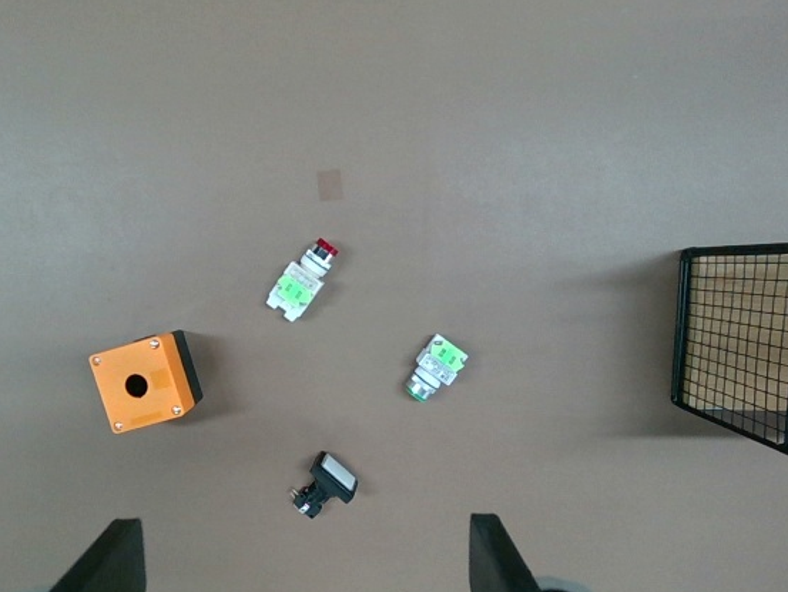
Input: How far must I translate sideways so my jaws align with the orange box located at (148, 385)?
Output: left 16.6 centimeters
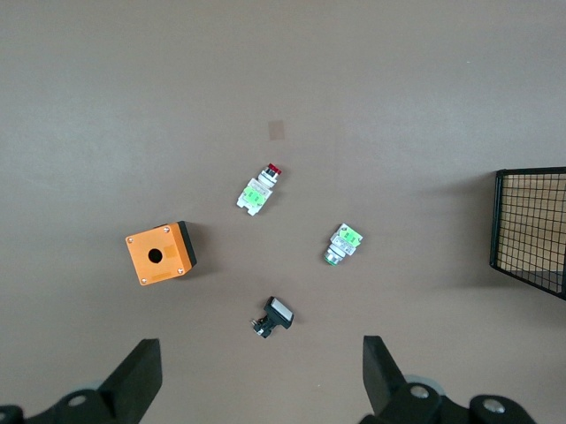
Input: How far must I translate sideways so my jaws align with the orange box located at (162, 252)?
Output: left 16.7 centimeters
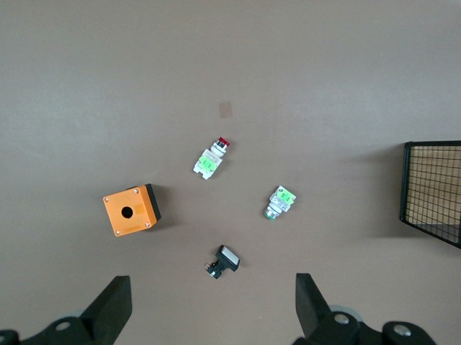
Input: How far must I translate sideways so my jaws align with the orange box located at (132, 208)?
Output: left 16.7 centimeters
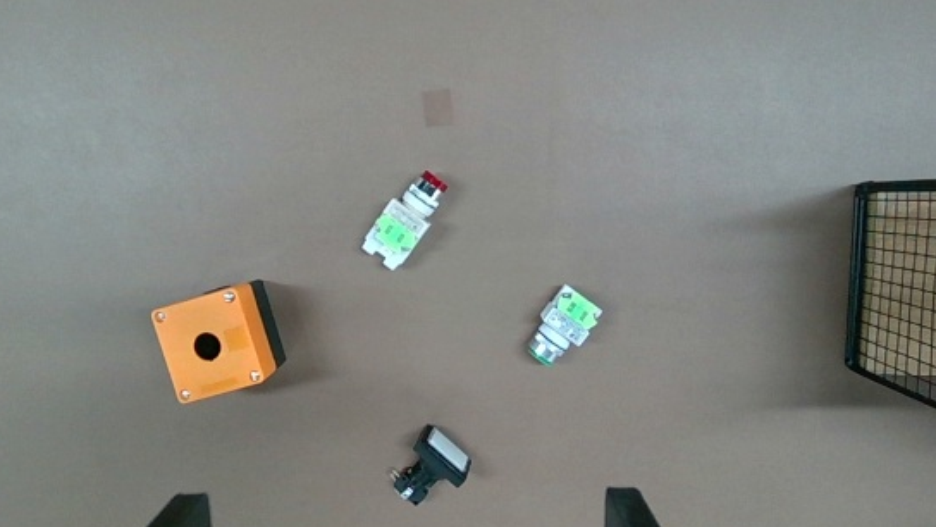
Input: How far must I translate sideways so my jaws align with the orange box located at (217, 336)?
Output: left 16.9 centimeters
